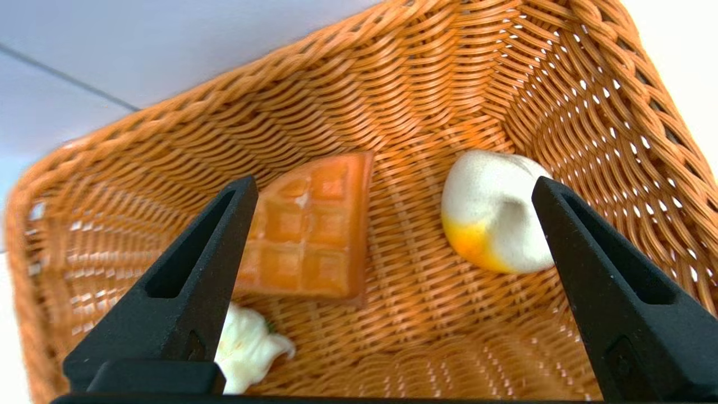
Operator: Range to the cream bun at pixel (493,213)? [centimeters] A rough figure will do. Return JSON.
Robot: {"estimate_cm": 19}
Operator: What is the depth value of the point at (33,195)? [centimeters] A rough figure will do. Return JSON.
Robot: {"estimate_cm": 18}
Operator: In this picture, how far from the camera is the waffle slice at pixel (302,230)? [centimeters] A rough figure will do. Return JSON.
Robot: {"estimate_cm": 20}
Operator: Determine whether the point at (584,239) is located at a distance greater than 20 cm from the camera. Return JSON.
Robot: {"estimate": false}
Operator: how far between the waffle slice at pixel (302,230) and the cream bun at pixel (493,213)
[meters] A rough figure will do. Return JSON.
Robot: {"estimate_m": 0.10}
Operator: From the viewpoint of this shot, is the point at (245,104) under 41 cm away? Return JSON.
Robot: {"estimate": true}
